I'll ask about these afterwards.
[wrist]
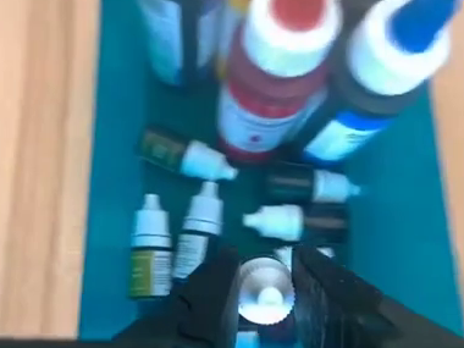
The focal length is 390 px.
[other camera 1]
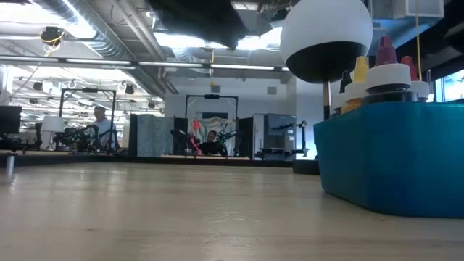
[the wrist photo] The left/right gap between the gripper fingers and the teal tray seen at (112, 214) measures 6.6 cm to the left.
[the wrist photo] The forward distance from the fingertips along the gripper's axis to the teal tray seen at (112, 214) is 8.0 cm.
